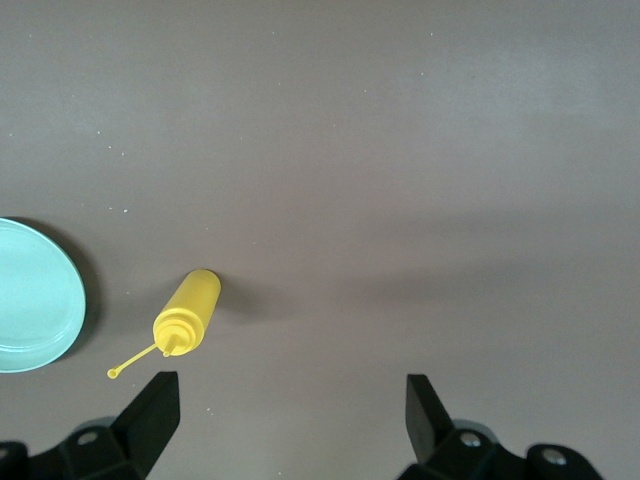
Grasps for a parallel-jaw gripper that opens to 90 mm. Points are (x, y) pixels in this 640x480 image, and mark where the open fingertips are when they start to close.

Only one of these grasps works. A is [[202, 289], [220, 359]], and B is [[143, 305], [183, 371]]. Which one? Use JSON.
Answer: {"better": "B", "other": "misses"}

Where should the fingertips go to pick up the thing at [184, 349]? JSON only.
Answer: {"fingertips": [[163, 298], [186, 367]]}

